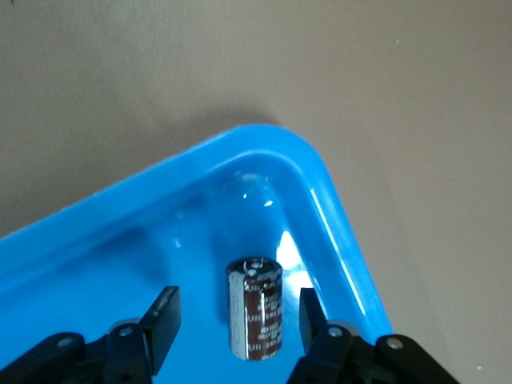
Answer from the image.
1. how long is the dark cylindrical capacitor near (254, 278)
I need it in centimetres.
5.2 cm
2. I'm about to grab the dark cylindrical capacitor near (254, 278). How wide is it, in centimetres?
2.7 cm
3. How far away does the blue tray near (251, 192) sit from the point where this was shot, in centimetres?
17.0 cm
